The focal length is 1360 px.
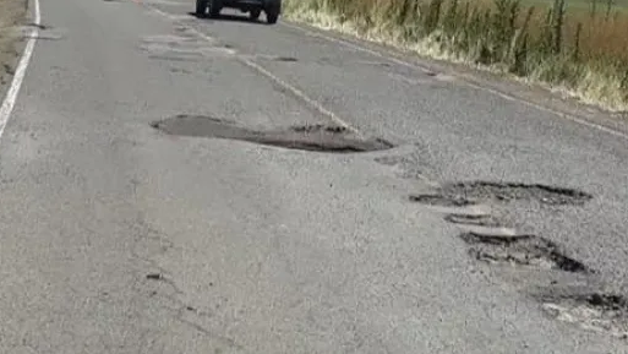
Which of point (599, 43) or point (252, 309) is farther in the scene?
point (599, 43)

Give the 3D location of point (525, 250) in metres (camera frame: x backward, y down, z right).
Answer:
(-8.50, 0.46, 1.32)

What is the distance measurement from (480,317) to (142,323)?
168cm

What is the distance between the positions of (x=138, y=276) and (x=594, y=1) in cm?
2118

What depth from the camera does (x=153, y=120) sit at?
538 inches

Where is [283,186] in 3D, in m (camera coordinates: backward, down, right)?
(-10.28, 0.07, -0.23)

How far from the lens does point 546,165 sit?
1204 centimetres

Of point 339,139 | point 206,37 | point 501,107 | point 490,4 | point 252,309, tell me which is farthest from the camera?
point 490,4

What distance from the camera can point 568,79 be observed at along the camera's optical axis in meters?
22.0

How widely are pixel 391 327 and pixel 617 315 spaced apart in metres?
1.31

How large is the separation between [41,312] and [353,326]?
1.48 metres

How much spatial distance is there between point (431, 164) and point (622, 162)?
2.18 meters

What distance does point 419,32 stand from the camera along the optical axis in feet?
102

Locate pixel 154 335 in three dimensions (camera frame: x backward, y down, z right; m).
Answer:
(-6.20, 0.71, -0.72)

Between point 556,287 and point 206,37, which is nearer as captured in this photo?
point 556,287

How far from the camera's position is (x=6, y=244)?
7864 millimetres

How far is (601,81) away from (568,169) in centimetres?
905

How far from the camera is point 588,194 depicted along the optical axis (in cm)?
1068

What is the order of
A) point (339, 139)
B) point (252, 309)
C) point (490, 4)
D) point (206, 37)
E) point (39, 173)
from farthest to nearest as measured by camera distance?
point (490, 4) > point (206, 37) > point (339, 139) > point (39, 173) > point (252, 309)

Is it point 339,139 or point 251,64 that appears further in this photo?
point 251,64

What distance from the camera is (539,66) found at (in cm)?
2319

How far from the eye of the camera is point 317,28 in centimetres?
3483

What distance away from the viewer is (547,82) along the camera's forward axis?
22.1 meters
